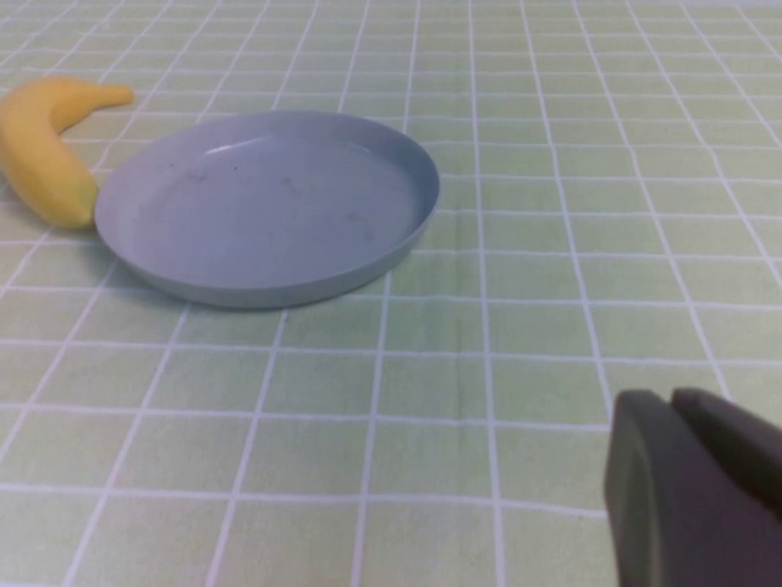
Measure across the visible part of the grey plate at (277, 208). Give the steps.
Physical size ≈ 18.4 cm
Edge pixels: (95, 209), (433, 209)
Size in the image = 433 - 95 = 338 px
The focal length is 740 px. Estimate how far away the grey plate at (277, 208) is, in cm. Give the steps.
Depth = focal length × physical size / size in the image = 740 × 18.4 / 338 = 40.3 cm
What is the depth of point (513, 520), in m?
0.274
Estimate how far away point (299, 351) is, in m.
0.341
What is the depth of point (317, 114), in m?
0.490
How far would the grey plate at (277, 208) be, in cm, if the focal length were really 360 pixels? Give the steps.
Depth = focal length × physical size / size in the image = 360 × 18.4 / 338 = 19.6 cm
